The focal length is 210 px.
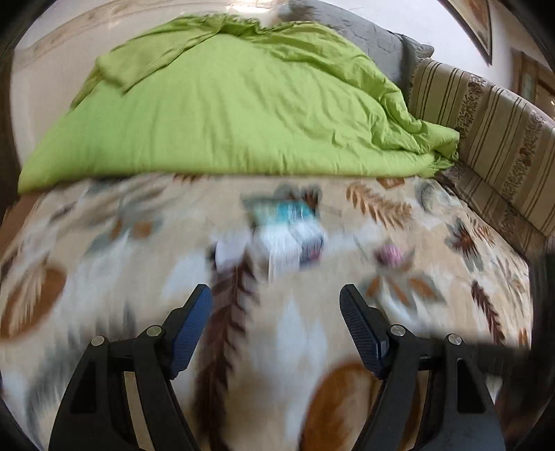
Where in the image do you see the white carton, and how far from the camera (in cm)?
[288, 248], 21.1 cm

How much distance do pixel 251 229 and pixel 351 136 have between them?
393mm

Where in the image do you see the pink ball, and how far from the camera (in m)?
(390, 253), 0.247 m

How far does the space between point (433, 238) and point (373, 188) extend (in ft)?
0.572

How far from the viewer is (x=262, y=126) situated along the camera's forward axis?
38.3 cm

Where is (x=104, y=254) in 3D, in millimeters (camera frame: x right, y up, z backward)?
(-209, -28, -195)

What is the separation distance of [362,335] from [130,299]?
0.623ft

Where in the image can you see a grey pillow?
(375, 52)

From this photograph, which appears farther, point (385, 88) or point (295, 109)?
point (385, 88)

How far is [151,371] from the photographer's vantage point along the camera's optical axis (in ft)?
0.163

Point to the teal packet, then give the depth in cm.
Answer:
(284, 212), 28.2 cm

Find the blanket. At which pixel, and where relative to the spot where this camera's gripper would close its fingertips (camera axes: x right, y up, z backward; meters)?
(104, 278), offset (-0.188, -0.017, -0.042)

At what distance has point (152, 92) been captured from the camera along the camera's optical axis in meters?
0.295

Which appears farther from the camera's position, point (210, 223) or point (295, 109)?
point (295, 109)

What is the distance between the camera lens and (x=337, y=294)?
217 mm

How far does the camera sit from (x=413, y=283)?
9.33 inches

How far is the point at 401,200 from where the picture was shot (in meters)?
0.404

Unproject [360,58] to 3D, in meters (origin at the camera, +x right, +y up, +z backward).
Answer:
(0.271, 0.557, -0.481)

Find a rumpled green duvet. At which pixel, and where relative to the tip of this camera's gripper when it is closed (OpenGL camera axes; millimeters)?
(225,111), offset (-95, 259, -217)

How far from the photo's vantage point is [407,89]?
0.615m

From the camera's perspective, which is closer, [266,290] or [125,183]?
[266,290]

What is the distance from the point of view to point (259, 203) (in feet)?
1.070

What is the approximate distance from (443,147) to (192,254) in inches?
30.56
